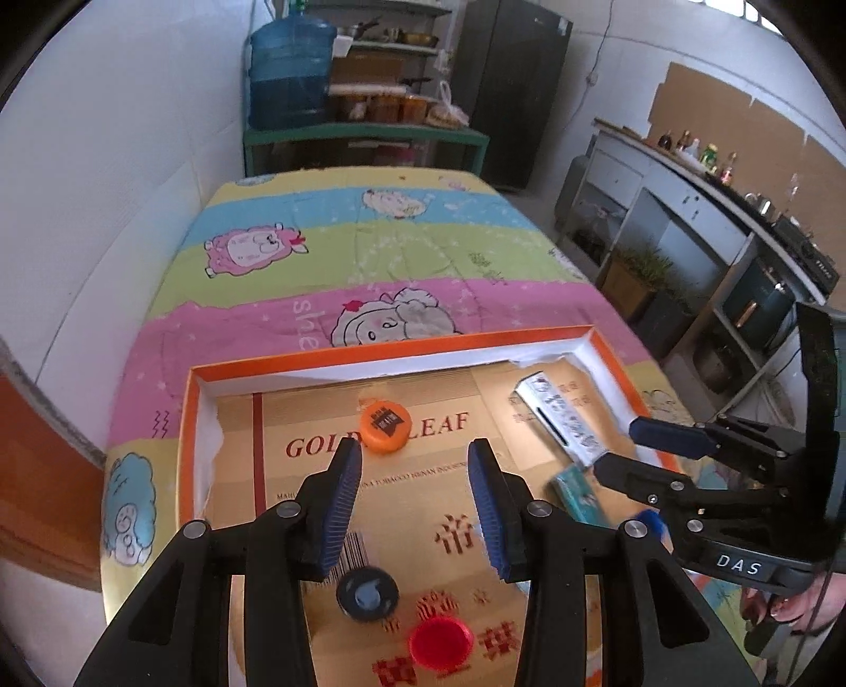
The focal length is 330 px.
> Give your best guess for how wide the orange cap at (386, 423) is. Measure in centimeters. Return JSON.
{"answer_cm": 2.9}
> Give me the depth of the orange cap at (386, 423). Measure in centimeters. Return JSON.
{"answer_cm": 18.4}
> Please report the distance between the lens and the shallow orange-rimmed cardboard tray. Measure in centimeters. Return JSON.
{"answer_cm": 18.3}
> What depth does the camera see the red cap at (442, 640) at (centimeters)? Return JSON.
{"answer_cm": 11.6}
